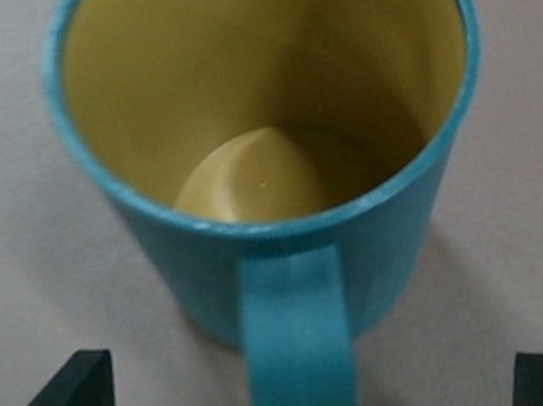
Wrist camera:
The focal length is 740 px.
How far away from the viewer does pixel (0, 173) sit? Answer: 0.241 m
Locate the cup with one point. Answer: (264, 93)
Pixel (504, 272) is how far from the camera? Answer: 0.213 m
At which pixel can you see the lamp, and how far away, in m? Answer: I'd need a view that shows the lamp, and this one doesn't.
